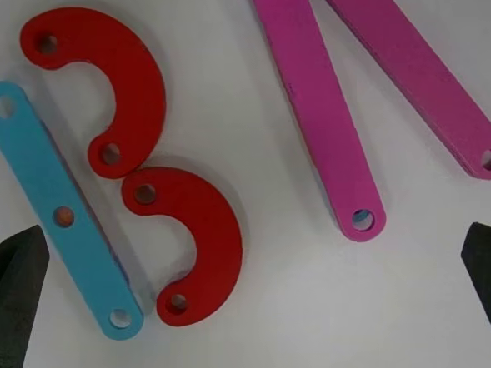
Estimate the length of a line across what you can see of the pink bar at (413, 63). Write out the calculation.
Actual span ≈ 1.9 cm
Opposite edges: (392, 80), (431, 49)
Span in pixels = sqrt((431 - 392)^2 + (80 - 49)^2) = 50 px
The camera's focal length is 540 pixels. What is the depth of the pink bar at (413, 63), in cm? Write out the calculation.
Depth = focal length * actual span / span in pixels = 540 * 1.9 / 50 = 20.5 cm
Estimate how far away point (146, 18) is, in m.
0.221
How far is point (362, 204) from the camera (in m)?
0.225
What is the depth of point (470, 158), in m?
0.223
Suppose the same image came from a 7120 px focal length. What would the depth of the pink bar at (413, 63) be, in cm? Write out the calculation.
Depth = focal length * actual span / span in pixels = 7120 * 1.9 / 50 = 270.6 cm
